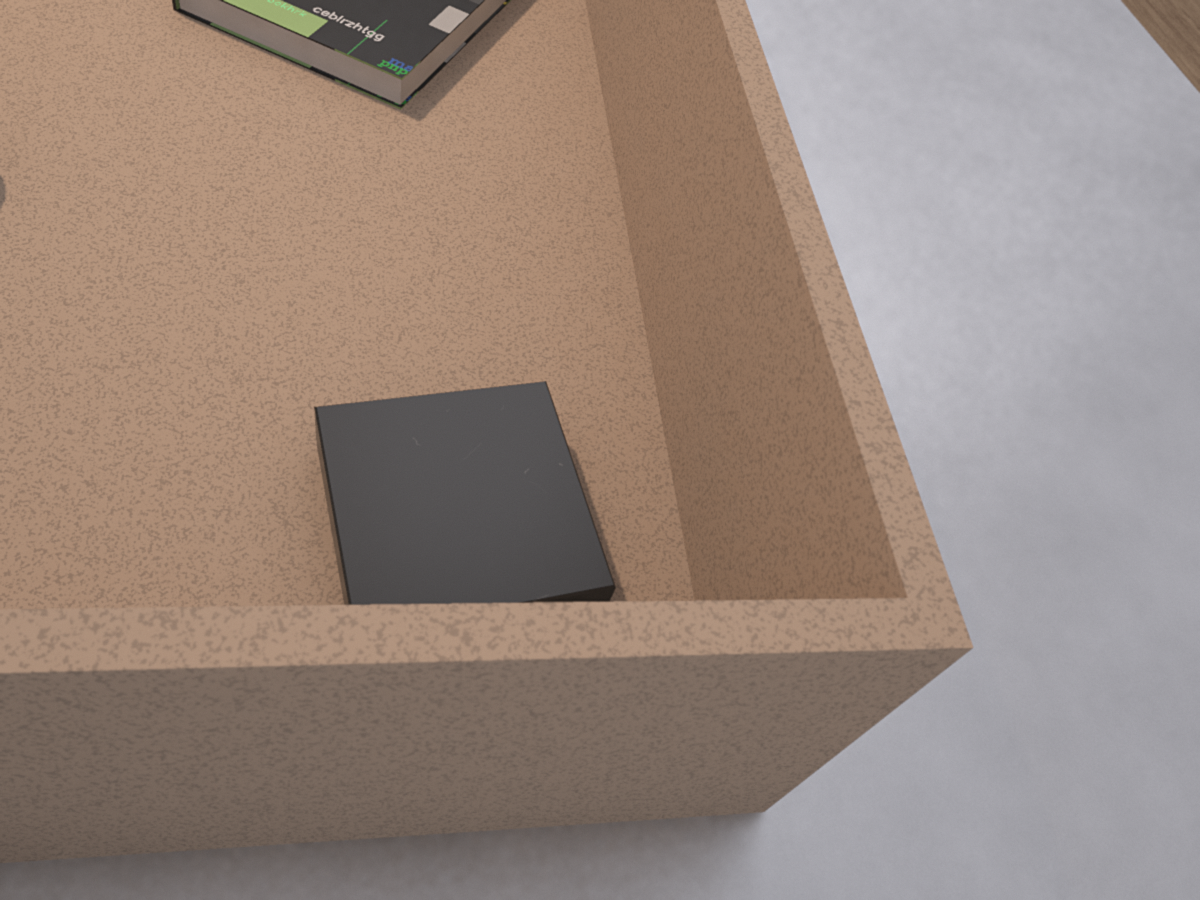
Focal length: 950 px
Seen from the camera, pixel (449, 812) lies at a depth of 9 inches.
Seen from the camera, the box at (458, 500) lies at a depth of 11 inches.
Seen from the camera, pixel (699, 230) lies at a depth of 12 inches.
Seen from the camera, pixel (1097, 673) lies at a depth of 13 inches.
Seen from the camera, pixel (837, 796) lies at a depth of 11 inches.
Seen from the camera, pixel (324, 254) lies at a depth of 14 inches.
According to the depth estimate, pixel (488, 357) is 14 inches from the camera.
